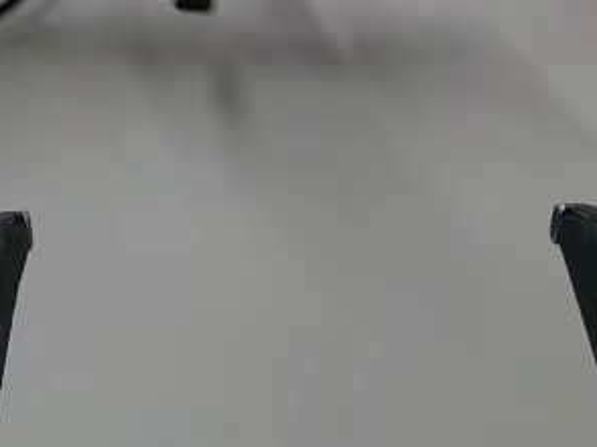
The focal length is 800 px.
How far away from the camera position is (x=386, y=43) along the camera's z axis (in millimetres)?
320

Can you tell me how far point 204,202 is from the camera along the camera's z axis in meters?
0.250

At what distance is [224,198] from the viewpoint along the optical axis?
0.825 feet

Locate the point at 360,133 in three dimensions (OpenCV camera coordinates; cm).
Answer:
(2.1, -3.1, 27.9)

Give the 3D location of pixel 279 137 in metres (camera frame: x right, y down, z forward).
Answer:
(-0.007, -0.030, 0.274)

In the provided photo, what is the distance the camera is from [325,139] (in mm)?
275

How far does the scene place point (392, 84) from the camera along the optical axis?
30.1cm

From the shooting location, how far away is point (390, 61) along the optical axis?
0.311 meters

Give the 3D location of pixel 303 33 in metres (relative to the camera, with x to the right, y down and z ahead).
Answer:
(0.002, -0.076, 0.318)

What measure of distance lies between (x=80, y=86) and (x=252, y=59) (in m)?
0.066

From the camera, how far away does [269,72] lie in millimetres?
298

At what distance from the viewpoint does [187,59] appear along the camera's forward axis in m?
0.298

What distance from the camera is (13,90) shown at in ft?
0.906
